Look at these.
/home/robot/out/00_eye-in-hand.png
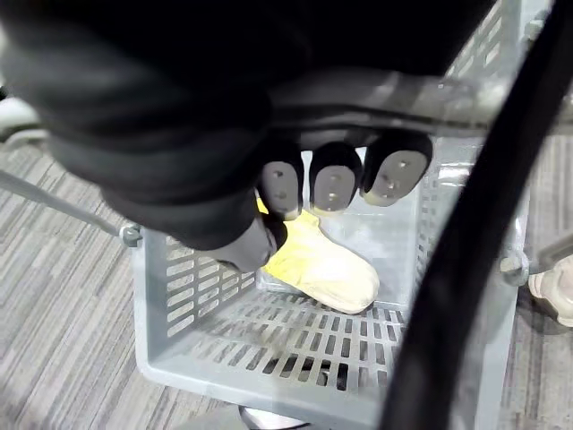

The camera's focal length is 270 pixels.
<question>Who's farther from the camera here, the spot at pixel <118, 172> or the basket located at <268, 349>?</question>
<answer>basket located at <268, 349></answer>
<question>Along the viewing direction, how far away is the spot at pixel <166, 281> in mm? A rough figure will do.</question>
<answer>244</answer>
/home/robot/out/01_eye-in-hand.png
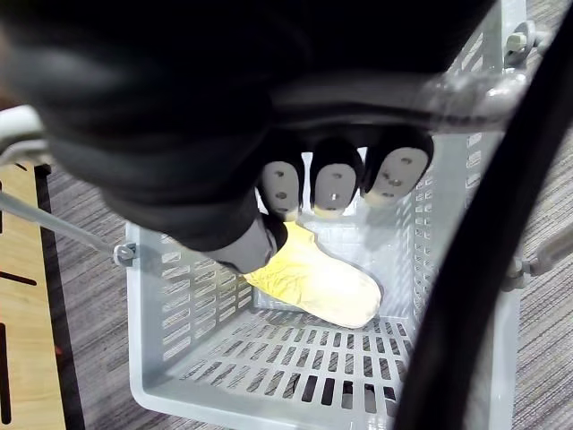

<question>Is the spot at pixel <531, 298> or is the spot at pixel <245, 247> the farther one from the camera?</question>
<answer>spot at pixel <531, 298></answer>
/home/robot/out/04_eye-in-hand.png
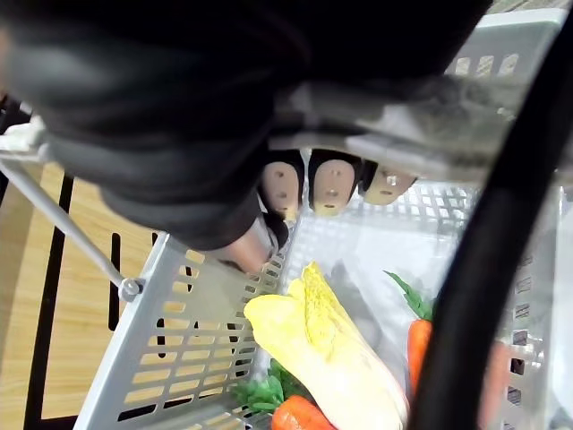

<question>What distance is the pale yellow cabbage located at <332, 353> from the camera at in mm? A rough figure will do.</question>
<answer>210</answer>
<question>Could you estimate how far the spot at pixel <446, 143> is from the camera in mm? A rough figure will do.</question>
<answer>69</answer>
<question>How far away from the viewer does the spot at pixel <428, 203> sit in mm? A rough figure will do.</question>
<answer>290</answer>
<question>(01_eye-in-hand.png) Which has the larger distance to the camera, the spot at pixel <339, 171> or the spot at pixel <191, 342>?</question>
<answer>spot at pixel <191, 342></answer>
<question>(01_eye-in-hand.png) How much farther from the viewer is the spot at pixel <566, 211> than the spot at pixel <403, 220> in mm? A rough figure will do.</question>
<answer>99</answer>
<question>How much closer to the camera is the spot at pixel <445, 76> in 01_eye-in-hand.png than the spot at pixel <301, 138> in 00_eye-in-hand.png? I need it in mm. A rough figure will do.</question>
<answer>22</answer>
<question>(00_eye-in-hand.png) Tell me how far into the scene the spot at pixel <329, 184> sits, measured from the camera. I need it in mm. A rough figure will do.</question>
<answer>96</answer>
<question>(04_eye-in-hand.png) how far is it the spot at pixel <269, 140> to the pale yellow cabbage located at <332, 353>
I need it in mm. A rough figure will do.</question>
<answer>187</answer>
